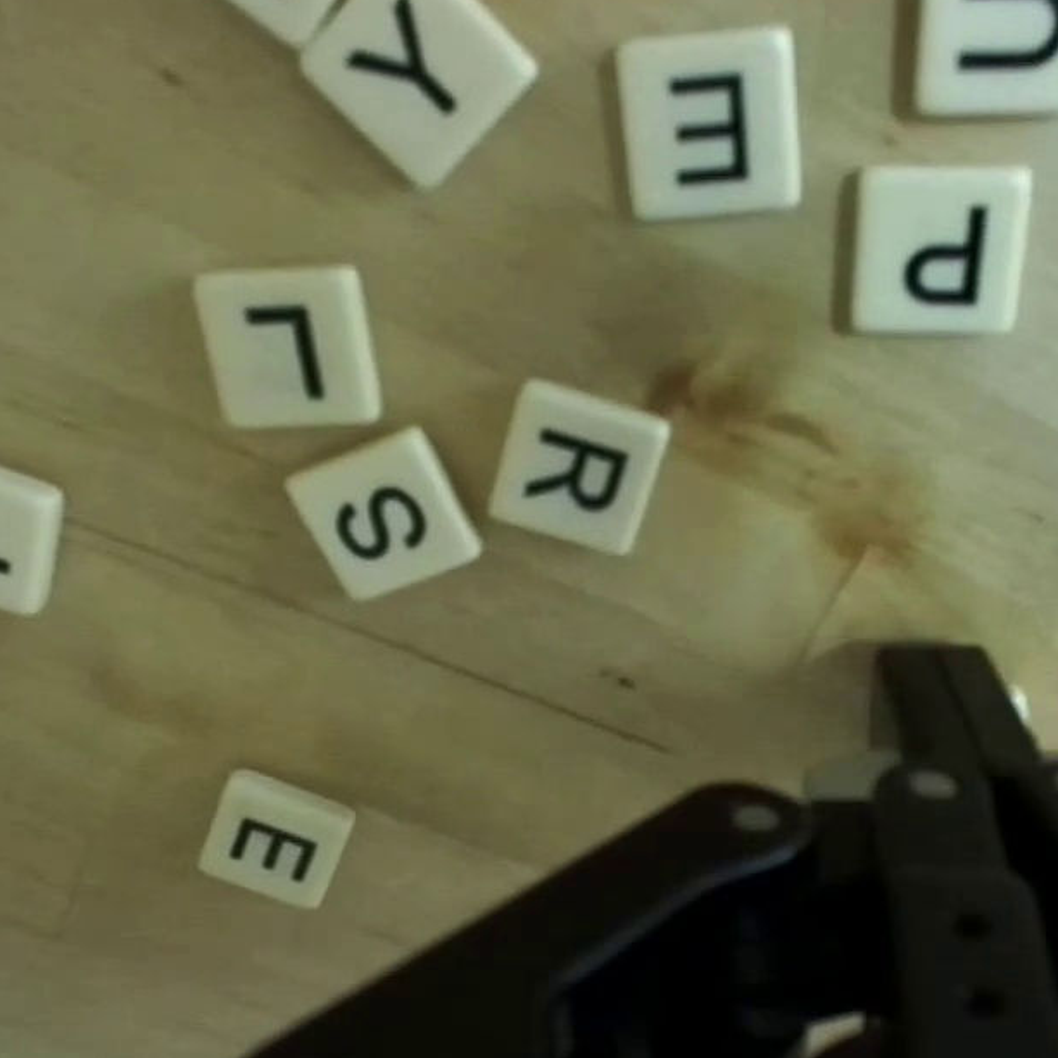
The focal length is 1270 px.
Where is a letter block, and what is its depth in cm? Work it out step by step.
Location: (377, 499)
Edge pixels: (352, 452), (416, 582)
Size in pixels = sqrt((416 - 352)^2 + (582 - 452)^2) = 145 px
Physical size ≈ 1.8 cm
Distance = focal length * physical size / size in pixels = 1270 * 1.8 / 145 = 15.8 cm
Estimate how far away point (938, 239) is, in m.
0.14
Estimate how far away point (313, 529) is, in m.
0.16
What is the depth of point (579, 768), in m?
0.18
